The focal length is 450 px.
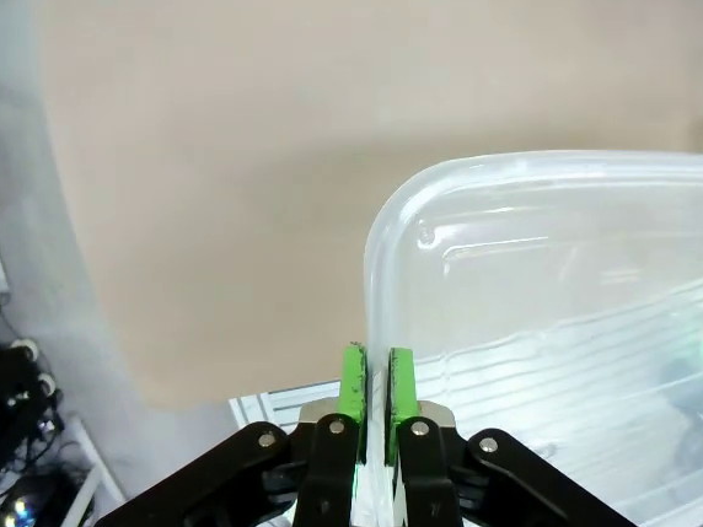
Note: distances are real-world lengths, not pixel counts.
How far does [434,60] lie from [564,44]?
0.430 feet

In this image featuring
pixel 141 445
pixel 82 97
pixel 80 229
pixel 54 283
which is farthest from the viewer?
pixel 141 445

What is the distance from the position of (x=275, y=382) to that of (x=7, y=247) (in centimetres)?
134.2

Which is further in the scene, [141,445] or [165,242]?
[141,445]

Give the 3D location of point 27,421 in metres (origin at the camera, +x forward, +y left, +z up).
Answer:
(1.181, 1.120, -0.543)

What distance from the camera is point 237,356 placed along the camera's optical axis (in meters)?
0.427

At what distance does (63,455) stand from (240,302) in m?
1.658

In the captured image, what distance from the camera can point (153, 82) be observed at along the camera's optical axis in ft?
1.119

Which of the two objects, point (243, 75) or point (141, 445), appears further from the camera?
point (141, 445)

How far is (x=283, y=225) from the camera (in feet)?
1.279

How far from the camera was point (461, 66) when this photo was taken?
0.354 meters

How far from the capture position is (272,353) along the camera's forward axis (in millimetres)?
429

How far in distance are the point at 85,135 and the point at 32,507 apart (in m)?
1.916

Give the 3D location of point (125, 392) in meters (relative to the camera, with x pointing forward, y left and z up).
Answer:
(1.381, 0.791, -0.450)

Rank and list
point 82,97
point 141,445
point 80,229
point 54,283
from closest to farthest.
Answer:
point 82,97, point 80,229, point 54,283, point 141,445

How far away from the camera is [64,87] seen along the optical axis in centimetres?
33.2

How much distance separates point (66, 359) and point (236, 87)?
1.424 meters

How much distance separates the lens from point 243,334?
42.0cm

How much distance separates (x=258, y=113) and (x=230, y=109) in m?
0.025

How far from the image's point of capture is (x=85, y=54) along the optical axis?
32.5 centimetres

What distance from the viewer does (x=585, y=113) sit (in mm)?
370

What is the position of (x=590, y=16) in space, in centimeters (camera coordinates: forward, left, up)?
(33.9, -23.0, 23.8)
